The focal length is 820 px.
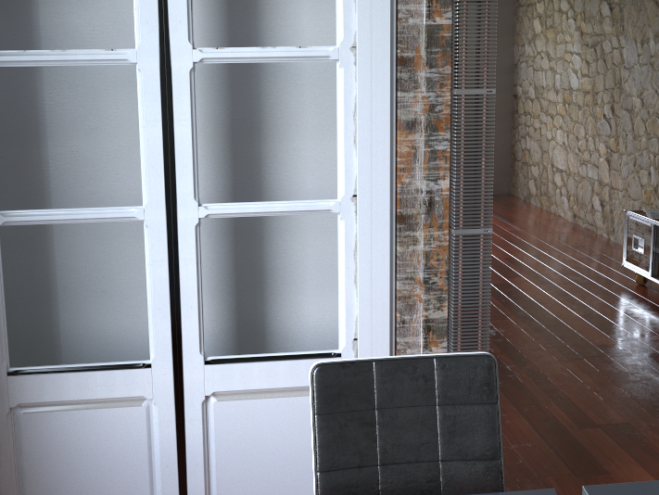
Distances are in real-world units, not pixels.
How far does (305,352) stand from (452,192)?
2.08 ft

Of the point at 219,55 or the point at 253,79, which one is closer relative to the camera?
the point at 219,55

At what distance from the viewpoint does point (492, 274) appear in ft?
19.7

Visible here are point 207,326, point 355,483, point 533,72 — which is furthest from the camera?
point 533,72

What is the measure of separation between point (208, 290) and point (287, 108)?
25.6 inches

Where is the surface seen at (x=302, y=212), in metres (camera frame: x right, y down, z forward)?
(-0.08, -0.10, 2.33)

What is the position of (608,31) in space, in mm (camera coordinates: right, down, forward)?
(2348, -1815, 6875)

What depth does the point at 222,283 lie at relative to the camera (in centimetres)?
270

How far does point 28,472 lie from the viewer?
239 centimetres

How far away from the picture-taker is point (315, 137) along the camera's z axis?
2.64m

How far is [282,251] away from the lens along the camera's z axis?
2.71 metres

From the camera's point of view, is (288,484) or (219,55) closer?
(219,55)

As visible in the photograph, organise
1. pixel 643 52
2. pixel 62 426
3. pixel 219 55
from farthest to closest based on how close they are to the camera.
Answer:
pixel 643 52 → pixel 62 426 → pixel 219 55

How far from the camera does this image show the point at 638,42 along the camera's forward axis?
642 cm

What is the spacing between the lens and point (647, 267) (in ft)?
17.9

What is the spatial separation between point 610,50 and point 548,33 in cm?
124

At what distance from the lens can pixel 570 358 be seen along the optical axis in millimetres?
4403

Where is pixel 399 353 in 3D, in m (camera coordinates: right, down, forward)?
(0.20, 0.31, 2.45)

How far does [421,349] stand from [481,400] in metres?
0.58

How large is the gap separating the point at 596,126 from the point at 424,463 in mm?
5920

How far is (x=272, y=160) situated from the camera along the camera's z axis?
8.64 feet

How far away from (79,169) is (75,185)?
0.05 metres

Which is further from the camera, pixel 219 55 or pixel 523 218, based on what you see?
pixel 523 218
